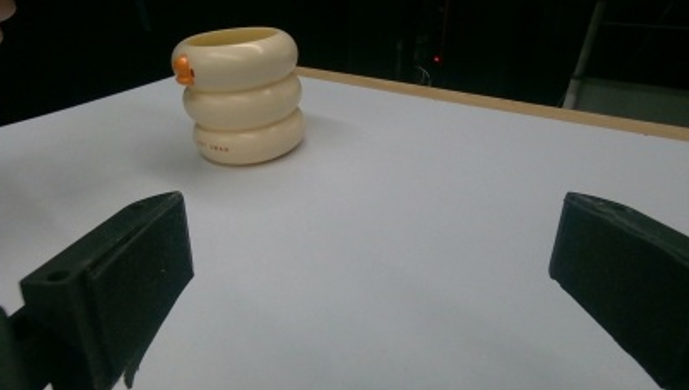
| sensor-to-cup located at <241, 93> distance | 286 millimetres |
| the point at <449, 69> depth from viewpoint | 1862 millimetres |
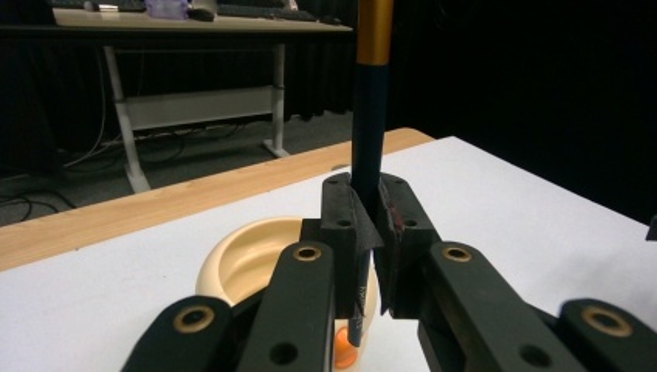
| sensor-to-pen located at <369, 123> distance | 95 millimetres |
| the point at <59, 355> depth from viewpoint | 229 millimetres |
